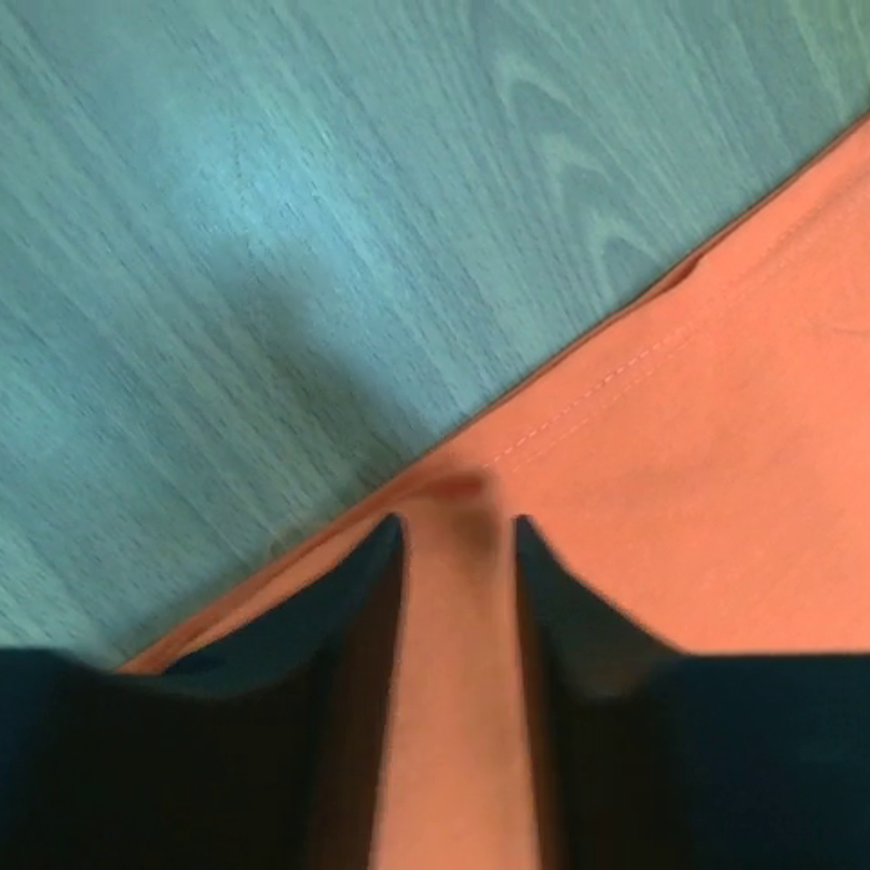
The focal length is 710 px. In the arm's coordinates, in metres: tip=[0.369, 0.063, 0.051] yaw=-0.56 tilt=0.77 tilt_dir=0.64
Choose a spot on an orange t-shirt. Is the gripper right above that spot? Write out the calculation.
Orange t-shirt: pixel (792, 454)
Spot straight below the gripper: (414, 495)
Offset right in the image ≈ 0.118 m
Offset up in the image ≈ 0.003 m
Image right, in the arm's axes = (cos(yaw), sin(yaw)) = (cos(-0.56), sin(-0.56)) = (0.847, -0.531)
Image up, in the arm's axes = (-sin(yaw), cos(yaw)) = (0.531, 0.847)
Move = offset right * image right + offset up * image up = 0.118 * (0.847, -0.531) + 0.003 * (0.531, 0.847) = (0.102, -0.060) m
New position = tip + move = (0.369, 0.063) + (0.102, -0.060) = (0.471, 0.003) m
Length of the move = sqrt(0.102^2 + (-0.060)^2) = 0.118 m
Lined up (within 0.02 m)? 0.118 >= 0.02, so no
